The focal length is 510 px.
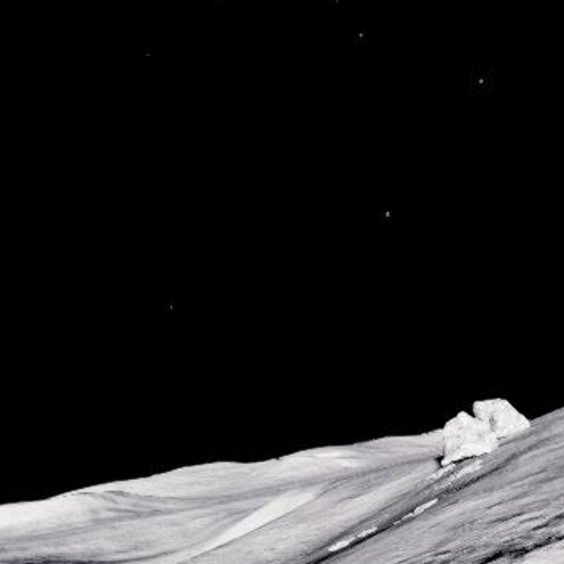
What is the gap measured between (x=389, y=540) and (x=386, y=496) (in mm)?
35756

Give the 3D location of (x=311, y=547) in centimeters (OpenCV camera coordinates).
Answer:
(334, 2962, 5299)

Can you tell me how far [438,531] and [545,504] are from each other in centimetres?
613

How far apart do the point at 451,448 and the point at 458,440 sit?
1.28 m

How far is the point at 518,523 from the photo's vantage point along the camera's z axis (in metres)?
21.3

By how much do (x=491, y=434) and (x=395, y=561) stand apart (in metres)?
39.1

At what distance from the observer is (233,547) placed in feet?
222

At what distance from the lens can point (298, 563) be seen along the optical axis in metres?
45.7

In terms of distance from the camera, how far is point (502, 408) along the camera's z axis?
66.4 m

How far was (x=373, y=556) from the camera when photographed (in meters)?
26.5

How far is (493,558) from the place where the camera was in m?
18.6

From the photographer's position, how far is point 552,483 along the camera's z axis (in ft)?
83.4

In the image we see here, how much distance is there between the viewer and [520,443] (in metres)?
51.7

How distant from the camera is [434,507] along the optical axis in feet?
108

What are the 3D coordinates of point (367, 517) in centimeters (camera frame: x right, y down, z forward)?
(982, 2727, 5446)

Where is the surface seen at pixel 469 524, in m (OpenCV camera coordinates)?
(9.94, 13.05, 24.36)
